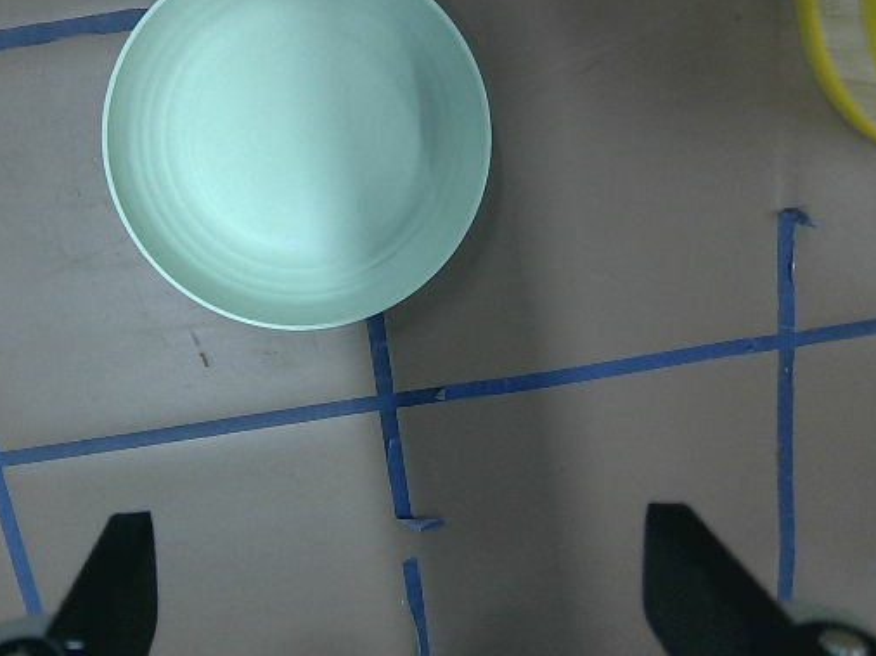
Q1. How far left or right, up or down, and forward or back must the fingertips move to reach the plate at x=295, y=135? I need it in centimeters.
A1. Left 3.4 cm, up 8.4 cm and forward 28.3 cm.

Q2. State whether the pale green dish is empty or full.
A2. Empty

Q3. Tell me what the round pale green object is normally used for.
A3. Holding or serving food

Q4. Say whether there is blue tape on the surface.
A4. Yes, there are strips of blue tape on the surface.

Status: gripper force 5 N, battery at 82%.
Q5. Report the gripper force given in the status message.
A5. The gripper force is 5 N.

